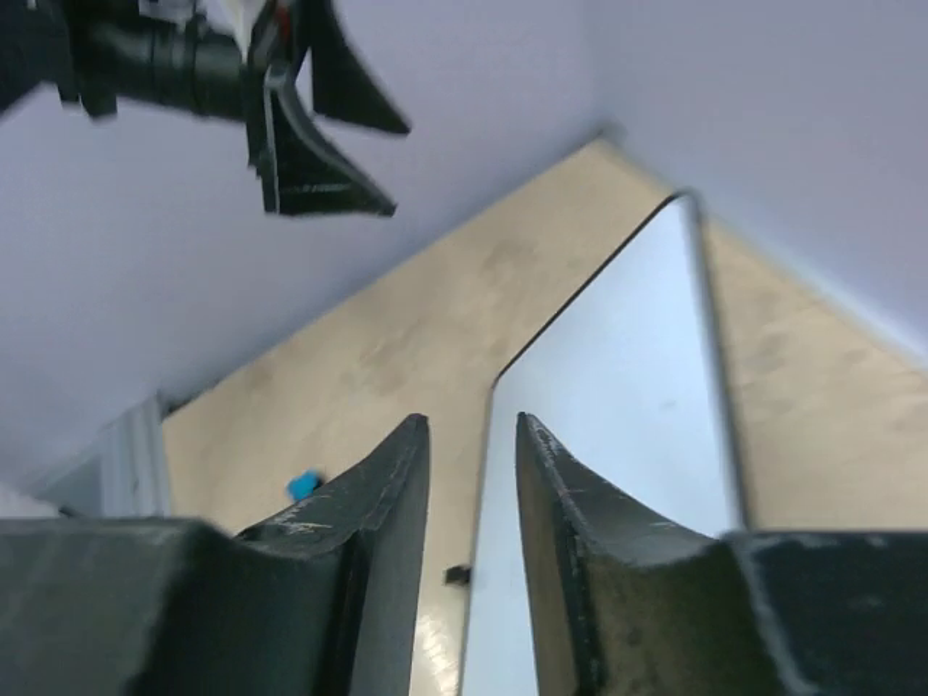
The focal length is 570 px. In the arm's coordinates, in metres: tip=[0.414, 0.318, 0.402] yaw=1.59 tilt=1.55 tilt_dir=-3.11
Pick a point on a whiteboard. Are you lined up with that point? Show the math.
Whiteboard: pixel (619, 376)
Going straight down, the gripper lands at: (624, 675)
Gap right in the image ~ 0.039 m
Gap up in the image ~ 0.142 m
Image right, in the arm's axes = (cos(yaw), sin(yaw)) = (cos(1.59), sin(1.59)) = (-0.019, 1.000)
Image up, in the arm's axes = (-sin(yaw), cos(yaw)) = (-1.000, -0.019)
Move = gap right * image right + gap up * image up = 0.039 * (-0.019, 1.000) + 0.142 * (-1.000, -0.019) = (-0.143, 0.036) m
New position = tip + move = (0.414, 0.318) + (-0.143, 0.036) = (0.271, 0.354) m
Length of the move = sqrt((-0.143)**2 + 0.036**2) = 0.147 m
Lined up (within 0.02 m)? 0.147 >= 0.02, so no
